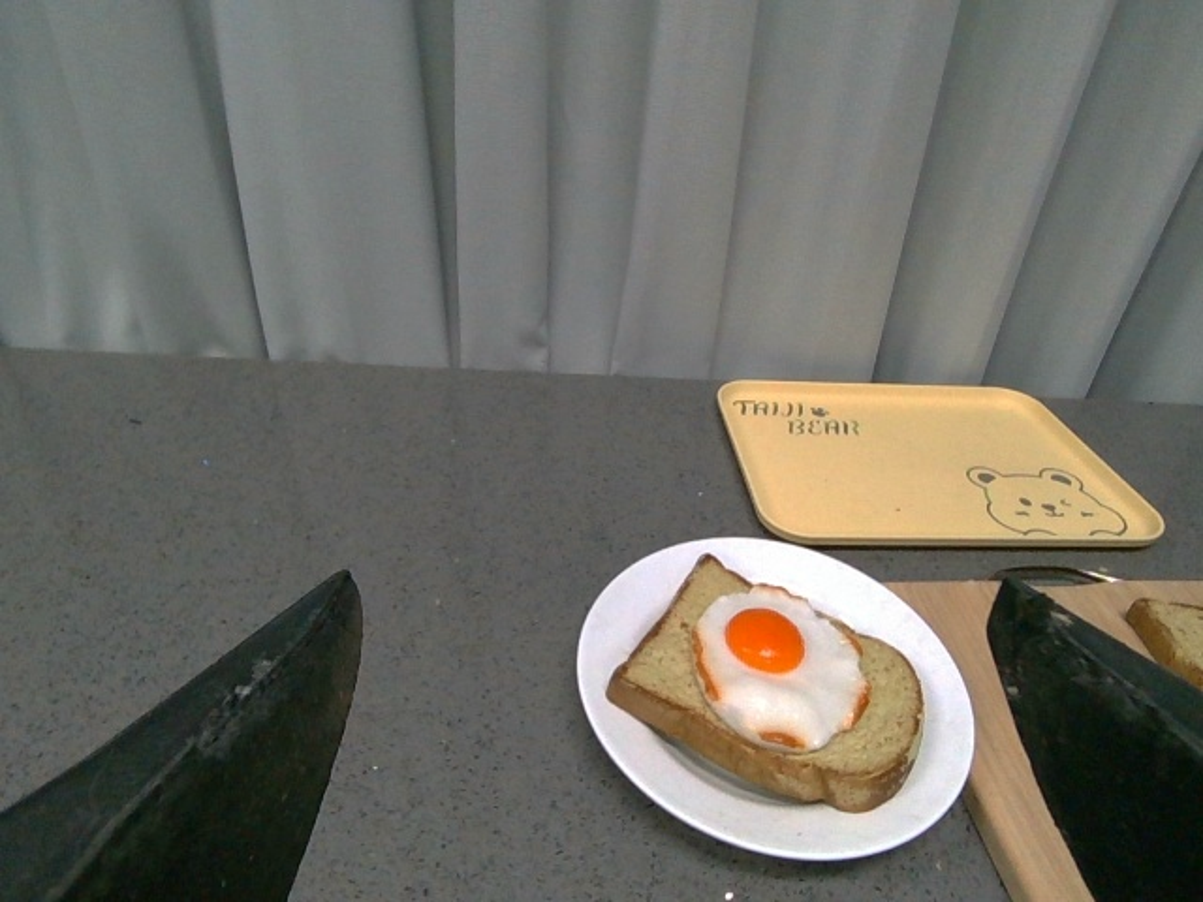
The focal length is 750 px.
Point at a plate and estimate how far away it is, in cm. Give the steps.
Position in the image: (700, 793)
Edges: (591, 607), (959, 791)
Span in the image = sqrt((959 - 591)^2 + (791 - 607)^2) = 411 px
True span: about 19.8 cm
Depth = focal length * true span / span in the image = 750 * 19.8 / 411 = 36.1 cm
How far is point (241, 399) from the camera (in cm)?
66.3
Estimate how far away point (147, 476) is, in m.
0.56
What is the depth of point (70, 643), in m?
0.42
